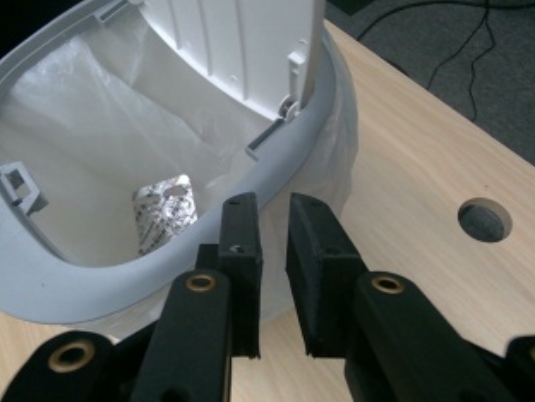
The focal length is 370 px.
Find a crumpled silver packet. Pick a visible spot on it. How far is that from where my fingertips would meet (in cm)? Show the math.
Where the fingertips would meet: pixel (263, 217), depth ≈ 11.2 cm
Crumpled silver packet: pixel (163, 212), depth ≈ 29.8 cm
Ahead = object depth - fingertip depth = 29.8 - 11.2 = 18.6 cm
Right of the fingertips ≈ -6.5 cm
Down from the fingertips ≈ 0.7 cm
Total distance = √(ahead² + right² + down²) = √(18.6² + (-6.5)² + 0.7²) = 19.7 cm
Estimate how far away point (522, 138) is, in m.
1.055
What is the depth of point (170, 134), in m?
0.290
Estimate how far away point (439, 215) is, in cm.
38.3
